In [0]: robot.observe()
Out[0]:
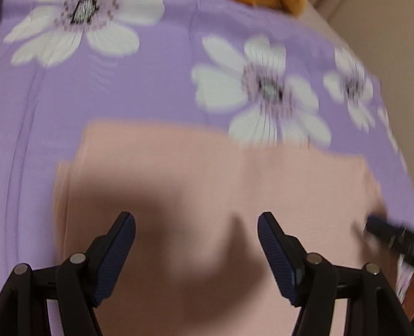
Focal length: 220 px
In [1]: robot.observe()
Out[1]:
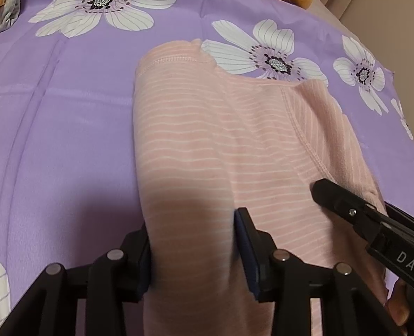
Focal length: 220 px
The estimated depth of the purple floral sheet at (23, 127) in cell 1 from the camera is 12.5 cm.
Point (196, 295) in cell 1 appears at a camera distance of 8.4 cm.
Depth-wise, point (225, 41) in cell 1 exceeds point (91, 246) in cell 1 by 16.2 cm.
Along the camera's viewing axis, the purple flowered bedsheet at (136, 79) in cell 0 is 20.9 cm out.
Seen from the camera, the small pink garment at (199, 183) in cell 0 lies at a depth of 17.6 cm.
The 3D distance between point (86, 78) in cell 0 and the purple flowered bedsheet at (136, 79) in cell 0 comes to 5.4 cm.
